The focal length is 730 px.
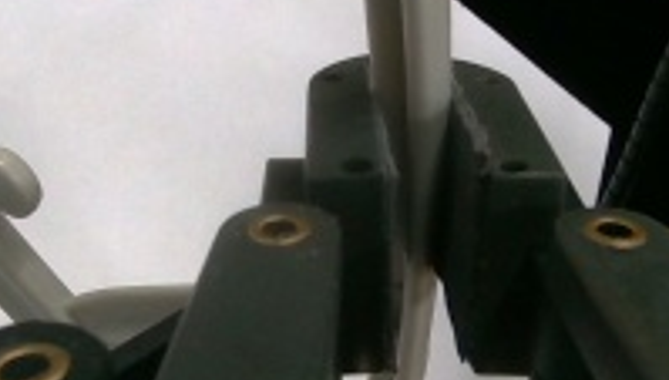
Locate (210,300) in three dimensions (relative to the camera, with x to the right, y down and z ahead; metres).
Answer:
(-0.012, 0.010, 0.069)

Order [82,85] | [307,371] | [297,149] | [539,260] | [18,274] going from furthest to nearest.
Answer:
[297,149]
[82,85]
[18,274]
[539,260]
[307,371]

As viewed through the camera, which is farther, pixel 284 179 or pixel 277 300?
pixel 284 179

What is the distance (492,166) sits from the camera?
0.09 metres

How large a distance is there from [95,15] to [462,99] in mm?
223

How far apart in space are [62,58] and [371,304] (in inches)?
8.37

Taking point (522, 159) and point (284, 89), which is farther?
point (284, 89)

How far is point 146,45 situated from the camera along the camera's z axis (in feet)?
0.96

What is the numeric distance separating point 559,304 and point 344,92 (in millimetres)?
45

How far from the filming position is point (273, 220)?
0.266 feet

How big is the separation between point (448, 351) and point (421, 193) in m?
0.20

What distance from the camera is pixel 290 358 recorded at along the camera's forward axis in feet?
0.20

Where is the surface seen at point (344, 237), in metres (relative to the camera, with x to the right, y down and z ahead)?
(0.001, 0.006, 0.086)

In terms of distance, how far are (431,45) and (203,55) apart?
0.744 feet

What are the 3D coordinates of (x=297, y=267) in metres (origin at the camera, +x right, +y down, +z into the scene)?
(-0.004, 0.008, 0.073)

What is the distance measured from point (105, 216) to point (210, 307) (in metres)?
0.18

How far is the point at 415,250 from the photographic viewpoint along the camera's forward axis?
10.4 centimetres

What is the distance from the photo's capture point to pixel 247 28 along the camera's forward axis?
33.7 centimetres

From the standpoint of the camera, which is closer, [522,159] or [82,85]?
[522,159]

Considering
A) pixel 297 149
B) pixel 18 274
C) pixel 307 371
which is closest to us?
pixel 307 371

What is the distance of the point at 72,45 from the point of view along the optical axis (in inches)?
10.67

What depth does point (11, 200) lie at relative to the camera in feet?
0.48

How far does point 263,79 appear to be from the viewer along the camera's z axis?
0.32m
